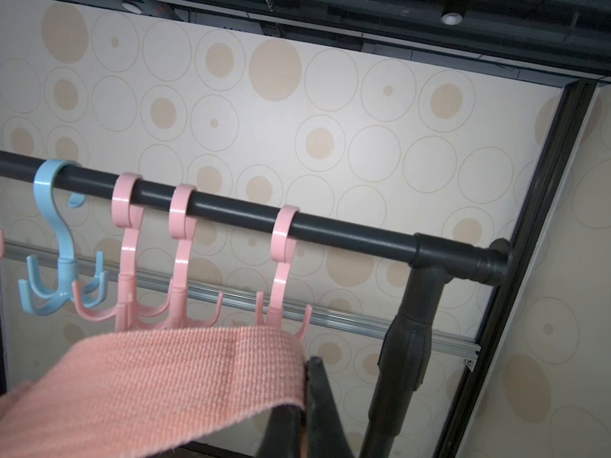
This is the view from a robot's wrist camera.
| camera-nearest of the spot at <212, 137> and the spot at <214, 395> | the spot at <214, 395> |
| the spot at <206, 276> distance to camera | 60.6 centimetres |
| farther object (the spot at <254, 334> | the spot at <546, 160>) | the spot at <546, 160> |
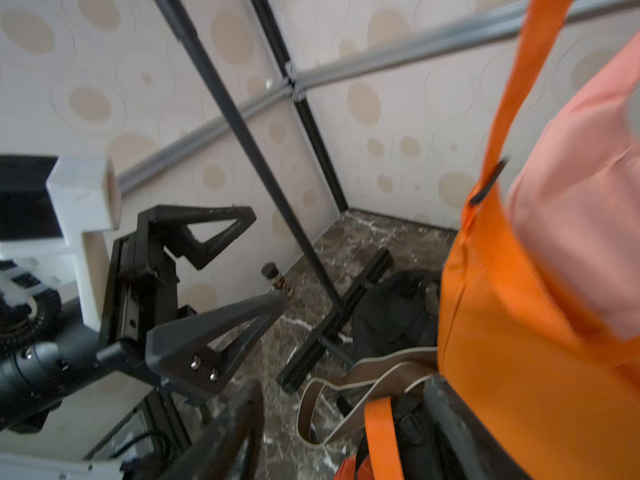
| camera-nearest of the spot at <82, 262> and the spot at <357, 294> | the spot at <82, 262> |
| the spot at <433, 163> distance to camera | 64.0 centimetres |
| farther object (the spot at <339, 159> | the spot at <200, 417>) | the spot at <339, 159> |
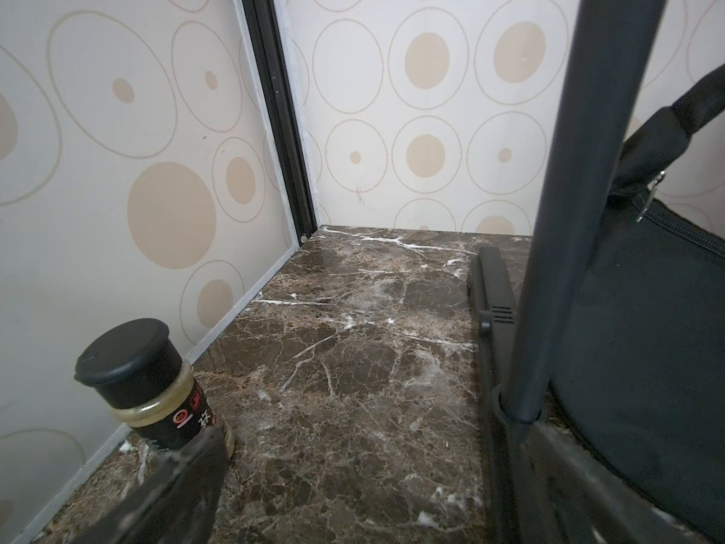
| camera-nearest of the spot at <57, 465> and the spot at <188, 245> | the spot at <57, 465> |
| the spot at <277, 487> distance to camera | 19.9 centimetres |
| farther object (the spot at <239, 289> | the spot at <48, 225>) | the spot at <239, 289> |
